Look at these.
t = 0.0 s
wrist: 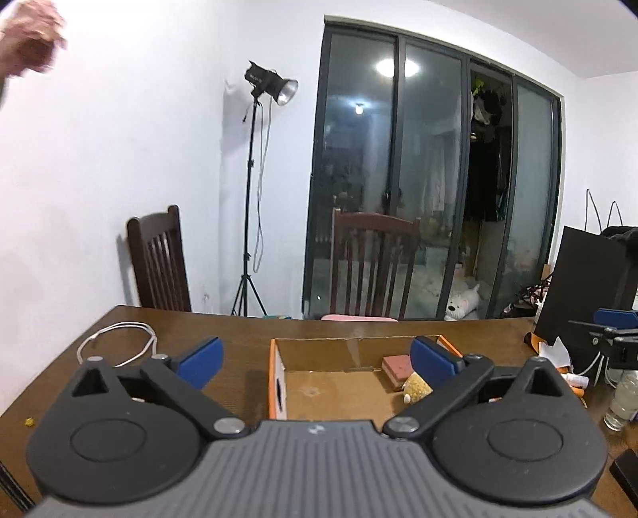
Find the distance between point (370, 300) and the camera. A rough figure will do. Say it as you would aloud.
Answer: one hundred fifty-one centimetres
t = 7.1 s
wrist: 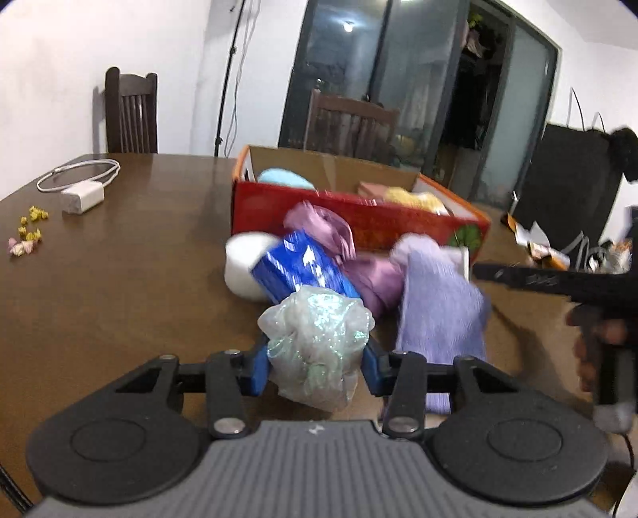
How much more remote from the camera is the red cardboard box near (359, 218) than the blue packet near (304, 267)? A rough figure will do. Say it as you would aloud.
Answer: ten centimetres
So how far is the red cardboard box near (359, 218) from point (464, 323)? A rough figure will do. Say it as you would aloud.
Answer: fifteen centimetres
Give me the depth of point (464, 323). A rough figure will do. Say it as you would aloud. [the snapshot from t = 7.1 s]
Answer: twenty-one centimetres
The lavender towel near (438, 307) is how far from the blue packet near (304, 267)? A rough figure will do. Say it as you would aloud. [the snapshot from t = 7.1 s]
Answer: eleven centimetres
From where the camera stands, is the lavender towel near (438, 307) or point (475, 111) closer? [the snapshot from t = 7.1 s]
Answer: the lavender towel near (438, 307)
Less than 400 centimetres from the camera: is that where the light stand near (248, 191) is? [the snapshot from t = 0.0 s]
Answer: yes
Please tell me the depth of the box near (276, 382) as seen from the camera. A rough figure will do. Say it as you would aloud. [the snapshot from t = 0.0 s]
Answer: forty centimetres
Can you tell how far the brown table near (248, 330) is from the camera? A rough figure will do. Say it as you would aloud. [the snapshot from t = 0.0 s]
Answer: sixty-five centimetres
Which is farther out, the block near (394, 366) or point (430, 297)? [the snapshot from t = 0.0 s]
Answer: point (430, 297)
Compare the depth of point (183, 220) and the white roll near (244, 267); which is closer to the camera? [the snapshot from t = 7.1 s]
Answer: the white roll near (244, 267)
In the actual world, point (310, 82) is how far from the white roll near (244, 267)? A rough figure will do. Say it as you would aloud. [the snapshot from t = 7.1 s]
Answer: two hundred one centimetres
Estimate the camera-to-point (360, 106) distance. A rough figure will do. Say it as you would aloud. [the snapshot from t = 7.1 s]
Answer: one hundred seventeen centimetres
